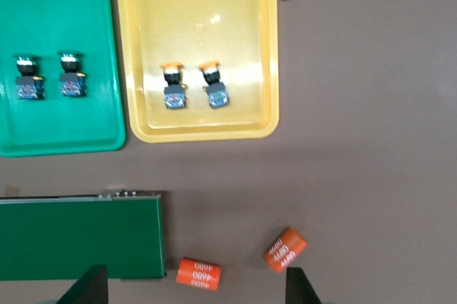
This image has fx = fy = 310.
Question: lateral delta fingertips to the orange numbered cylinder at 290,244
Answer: Should be 14.7 cm to the right.

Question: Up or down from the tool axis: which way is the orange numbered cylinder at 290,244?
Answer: Shift down.

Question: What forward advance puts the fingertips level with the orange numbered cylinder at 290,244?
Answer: I'd say 39.3 cm.

